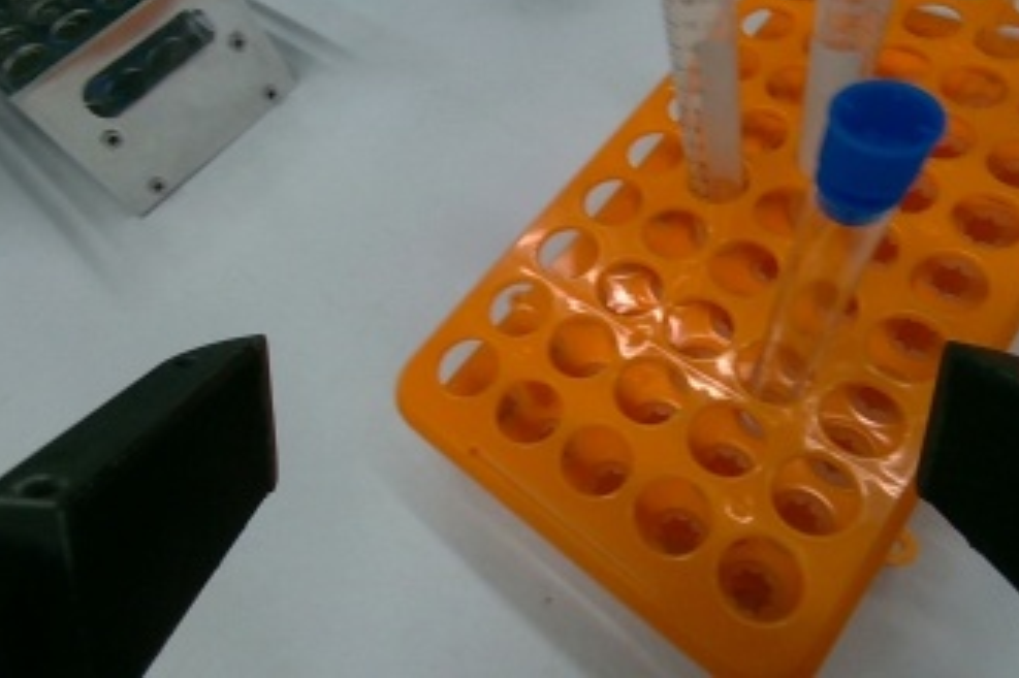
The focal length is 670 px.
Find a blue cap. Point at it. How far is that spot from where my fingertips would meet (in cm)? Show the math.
Where the fingertips would meet: pixel (578, 358), depth ≈ 11.2 cm
Blue cap: pixel (884, 116), depth ≈ 10.1 cm
Forward = object depth - fingertip depth = 10.1 - 11.2 = -1.1 cm
Right of the fingertips ≈ 4.5 cm
Down from the fingertips ≈ -3.7 cm
Distance = sqrt(forward^2 + right^2 + down^2) = sqrt((-1.1)^2 + 4.5^2 + (-3.7)^2) = 5.9 cm
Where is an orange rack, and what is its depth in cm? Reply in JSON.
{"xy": [726, 499], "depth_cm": 15.4}
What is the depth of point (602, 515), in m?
0.158
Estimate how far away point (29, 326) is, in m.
0.298
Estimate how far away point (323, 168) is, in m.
0.309
